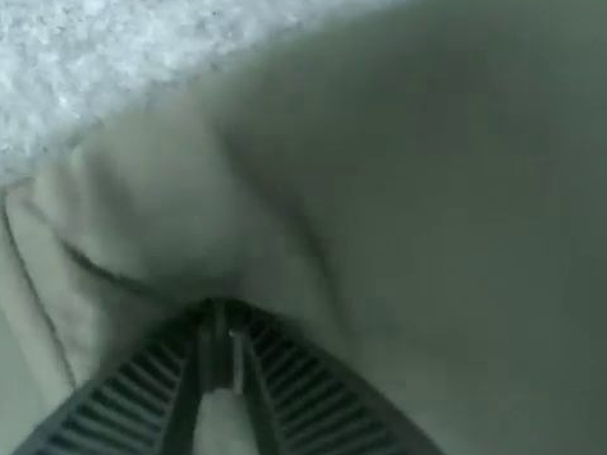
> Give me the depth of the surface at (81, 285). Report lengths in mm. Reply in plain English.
The distance from the camera to the surface at (81, 285) is 126 millimeters.
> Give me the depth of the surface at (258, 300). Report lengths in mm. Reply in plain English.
The distance from the camera to the surface at (258, 300) is 129 millimeters.
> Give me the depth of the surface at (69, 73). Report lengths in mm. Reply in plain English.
The distance from the camera to the surface at (69, 73) is 130 millimeters.
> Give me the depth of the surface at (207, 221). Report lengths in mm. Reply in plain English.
The distance from the camera to the surface at (207, 221) is 125 millimeters.
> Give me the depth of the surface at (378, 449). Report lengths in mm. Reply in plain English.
The distance from the camera to the surface at (378, 449) is 87 millimeters.
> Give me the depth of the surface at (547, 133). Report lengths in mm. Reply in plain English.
The distance from the camera to the surface at (547, 133) is 120 millimeters.
